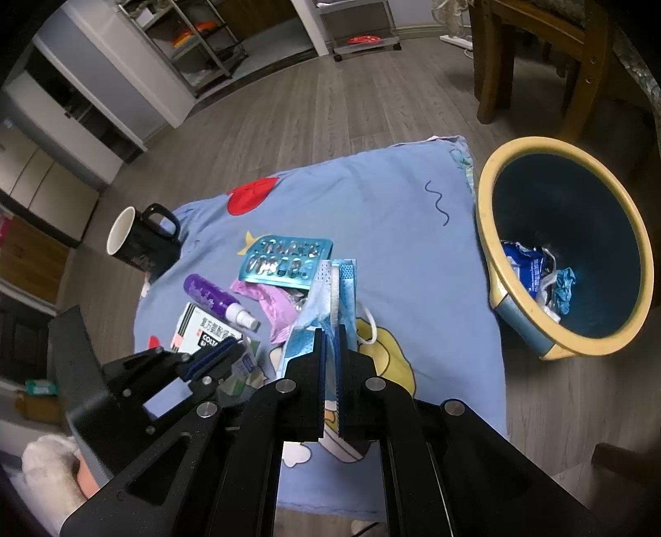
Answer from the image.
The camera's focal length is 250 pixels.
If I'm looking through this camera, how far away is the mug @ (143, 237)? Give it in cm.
30
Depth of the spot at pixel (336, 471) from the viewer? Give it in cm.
19
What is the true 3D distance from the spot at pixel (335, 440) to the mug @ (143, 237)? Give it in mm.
364
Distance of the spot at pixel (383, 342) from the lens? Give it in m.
0.22
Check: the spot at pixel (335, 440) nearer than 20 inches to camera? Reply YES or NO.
YES
